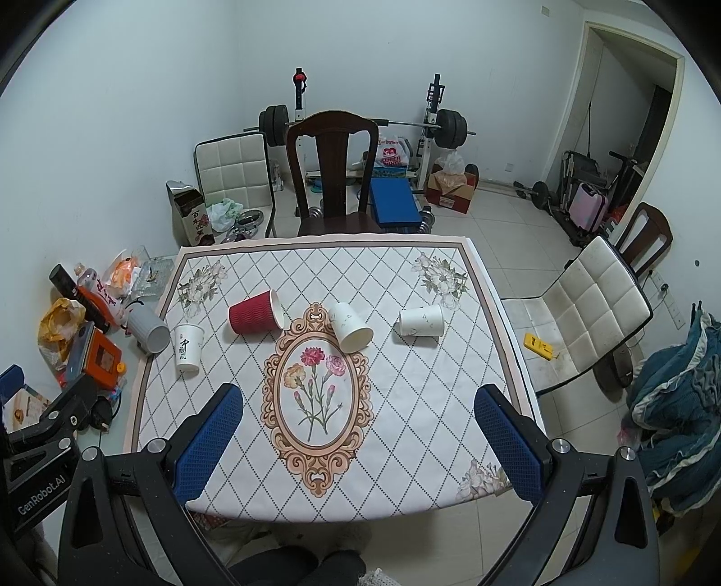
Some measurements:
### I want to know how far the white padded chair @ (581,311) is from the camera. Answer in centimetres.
83.3 cm, roughly.

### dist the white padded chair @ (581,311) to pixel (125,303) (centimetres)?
About 158.2 cm apart.

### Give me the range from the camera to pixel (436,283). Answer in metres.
0.690 m or so.

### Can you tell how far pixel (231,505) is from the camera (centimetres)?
About 36.7 cm from the camera.

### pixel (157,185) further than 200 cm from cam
No

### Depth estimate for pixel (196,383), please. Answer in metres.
Somewhere near 0.504 m.

